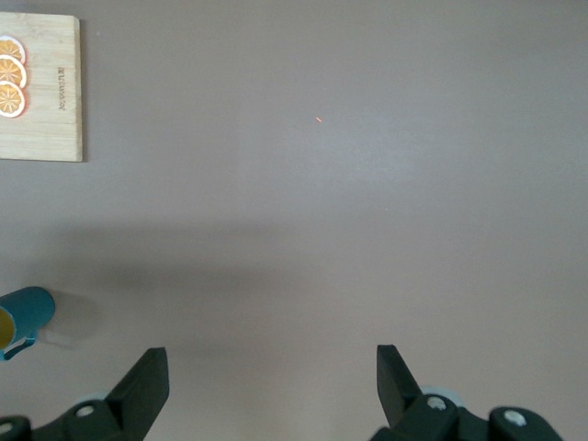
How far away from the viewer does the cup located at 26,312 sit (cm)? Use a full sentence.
In camera coordinates, the cup located at 26,312 has a depth of 57.9 cm.

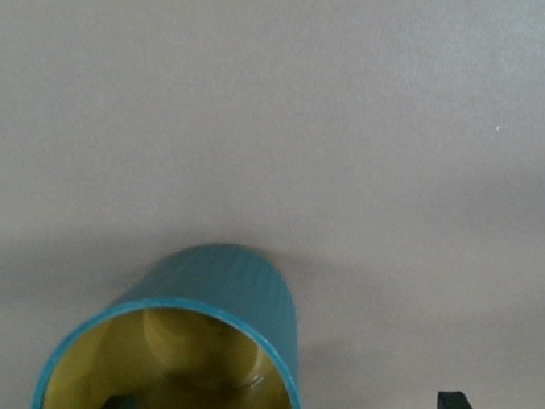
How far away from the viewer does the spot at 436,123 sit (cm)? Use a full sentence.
In camera coordinates, the spot at 436,123 has a depth of 23.1 cm.

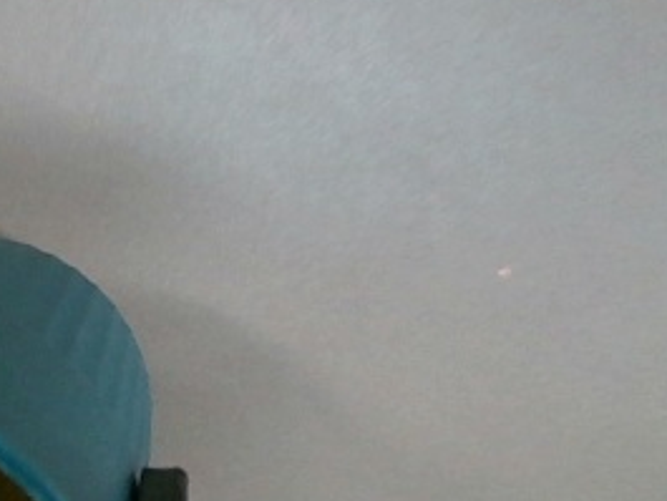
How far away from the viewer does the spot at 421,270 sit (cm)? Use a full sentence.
In camera coordinates, the spot at 421,270 has a depth of 26.5 cm.

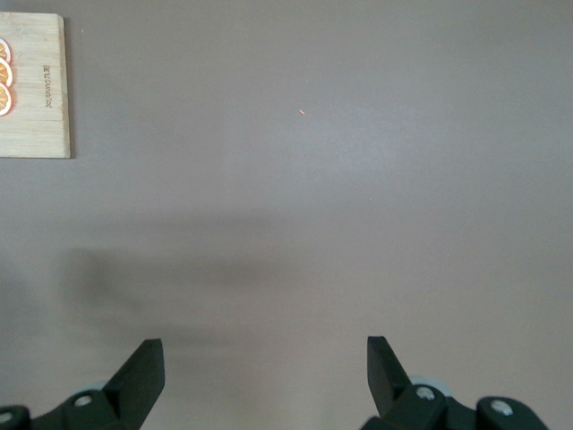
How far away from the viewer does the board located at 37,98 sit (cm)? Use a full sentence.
In camera coordinates, the board located at 37,98 has a depth of 58.5 cm.

